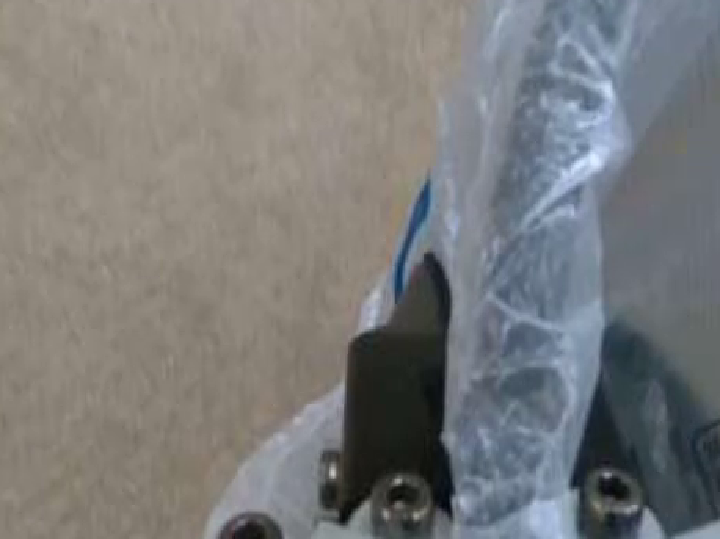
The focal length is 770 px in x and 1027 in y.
Question: Please report the distance between the lens and the spot at pixel (96, 71). Answer in a sentence.
Answer: That's 404 mm.

Question: How far does the spot at pixel (328, 254) lie from the point of view of this shot? Tell me briefly.
Answer: About 393 mm.

Question: At what distance from the camera does the spot at pixel (287, 198) appear? Tell me briefly.
Answer: Maybe 399 mm.

Question: Of the spot at pixel (207, 149) and the spot at pixel (141, 495), which one is farther from the camera? Tell me briefly.
Answer: The spot at pixel (207, 149), by depth.

